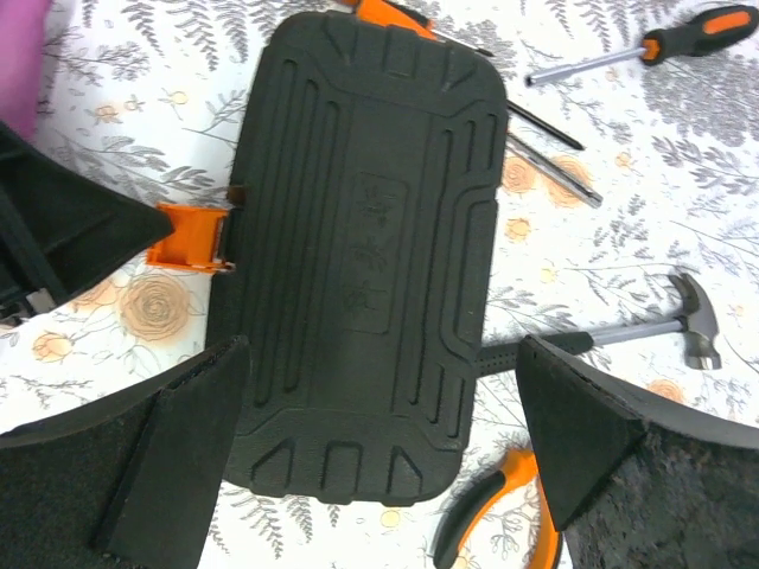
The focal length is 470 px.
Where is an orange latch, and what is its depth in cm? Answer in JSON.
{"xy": [191, 248], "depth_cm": 25.6}
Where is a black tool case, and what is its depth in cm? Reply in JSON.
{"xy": [370, 159], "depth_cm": 23.3}
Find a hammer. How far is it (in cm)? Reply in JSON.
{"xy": [696, 320], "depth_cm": 34.6}
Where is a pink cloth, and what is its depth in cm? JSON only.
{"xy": [27, 71], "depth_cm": 23.6}
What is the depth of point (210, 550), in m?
0.269
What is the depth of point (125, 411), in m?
0.086
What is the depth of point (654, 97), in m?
0.357
